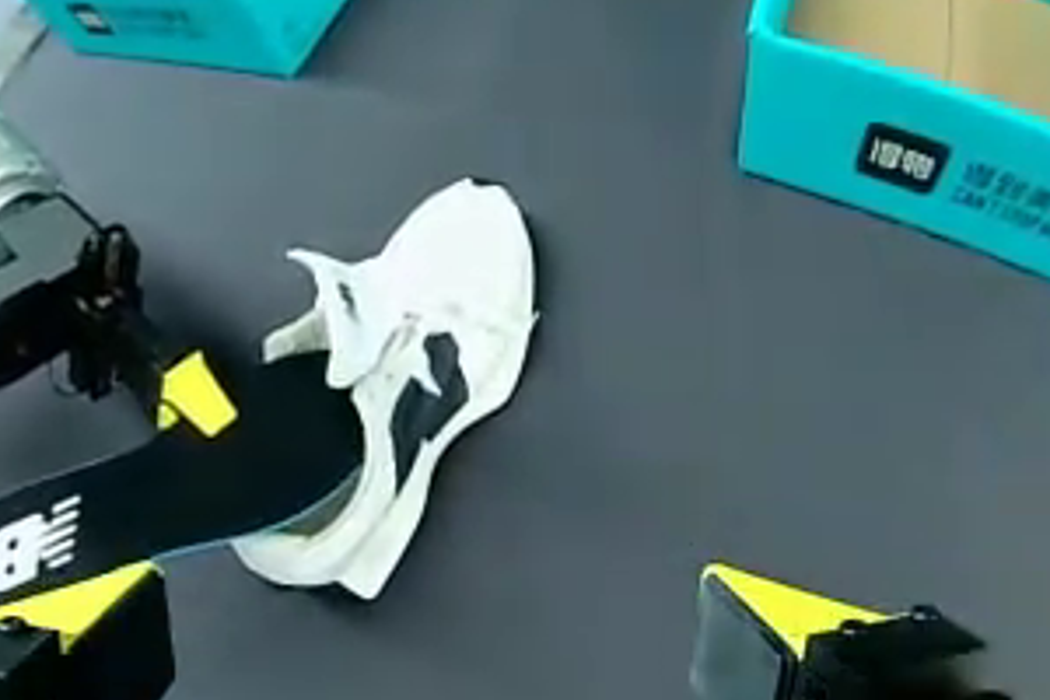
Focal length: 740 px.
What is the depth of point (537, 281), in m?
0.50
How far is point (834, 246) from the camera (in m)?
0.45
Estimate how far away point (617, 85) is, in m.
0.55
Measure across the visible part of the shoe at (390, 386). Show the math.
Real size ≈ 26.0 cm
Edge pixels: (357, 594), (420, 203)
Size in pixels = √((420 - 357)² + (594 - 203)²) = 396 px
